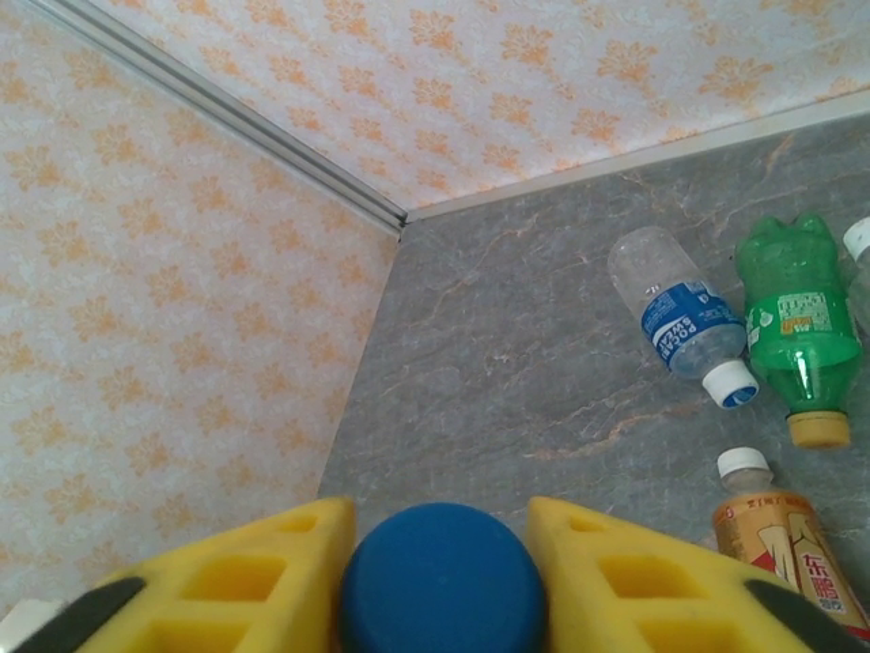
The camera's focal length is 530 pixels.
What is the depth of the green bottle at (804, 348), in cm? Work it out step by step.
True size ≈ 15.3 cm
Edges: (787, 225), (818, 447)
Size in the image = √((818 − 787)² + (447 − 225)²) = 224 px
Distance = focal length × true size ÷ size in the image = 530 × 15.3 ÷ 224 = 36.2 cm
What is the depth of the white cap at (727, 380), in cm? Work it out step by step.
True size ≈ 3.2 cm
Edges: (718, 366), (744, 403)
Size in the image = √((744 − 718)² + (403 − 366)²) = 45 px
Distance = focal length × true size ÷ size in the image = 530 × 3.2 ÷ 45 = 37.7 cm
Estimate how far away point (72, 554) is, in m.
0.639
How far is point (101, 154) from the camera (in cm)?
66.0
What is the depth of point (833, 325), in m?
0.327
